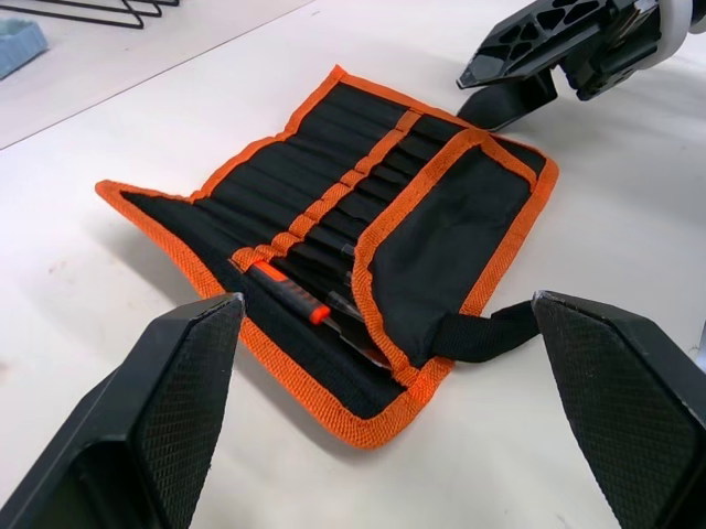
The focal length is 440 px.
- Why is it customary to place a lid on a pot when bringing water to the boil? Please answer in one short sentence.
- A lid retains heat, so the water boils sooner.
- depth from camera for the point at (462, 386)
No need to be exact.
- Depth: 161 millimeters.
- Tell me how far into the scene the black strap @ (482, 333) sits, measured from the camera. No need to be exact.
- Roughly 174 millimeters.
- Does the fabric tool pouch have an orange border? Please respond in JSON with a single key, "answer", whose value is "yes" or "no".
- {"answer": "yes"}
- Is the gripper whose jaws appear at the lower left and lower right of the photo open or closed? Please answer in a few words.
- It is open.
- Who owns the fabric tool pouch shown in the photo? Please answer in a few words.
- The photo cannot tell.
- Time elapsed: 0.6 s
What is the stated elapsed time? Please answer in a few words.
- 0.6 s
